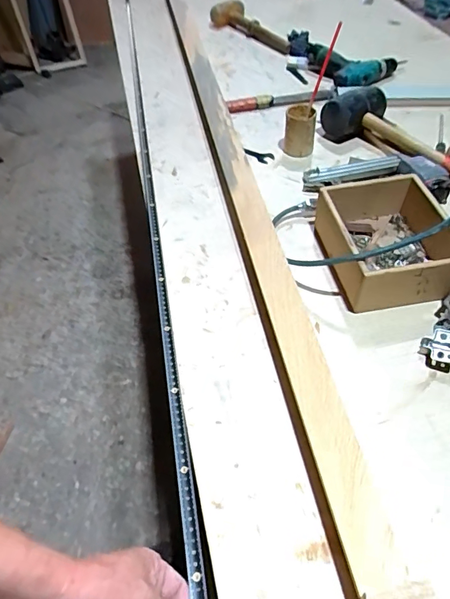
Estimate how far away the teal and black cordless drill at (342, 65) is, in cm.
112.9
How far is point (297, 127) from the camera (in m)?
0.869
